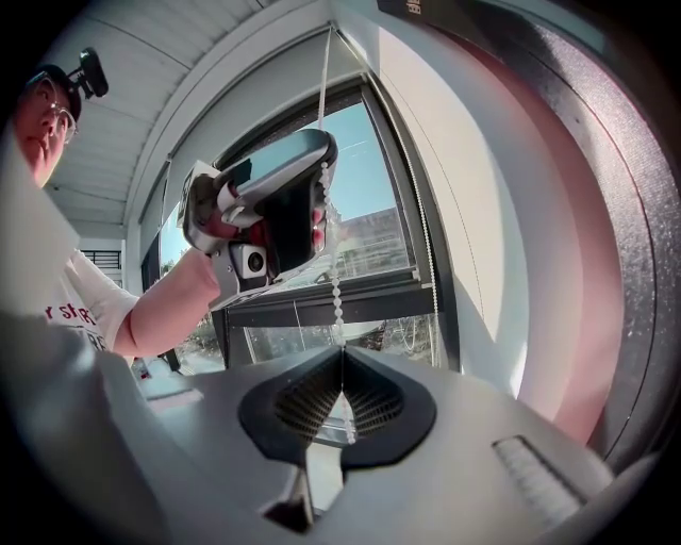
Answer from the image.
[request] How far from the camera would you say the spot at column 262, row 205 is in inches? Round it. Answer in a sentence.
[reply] The range from the camera to the spot at column 262, row 205 is 5 in.
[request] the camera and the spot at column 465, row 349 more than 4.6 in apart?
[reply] yes
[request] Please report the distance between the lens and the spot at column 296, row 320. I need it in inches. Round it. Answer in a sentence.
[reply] From the viewpoint of this photo, the spot at column 296, row 320 is 20 in away.
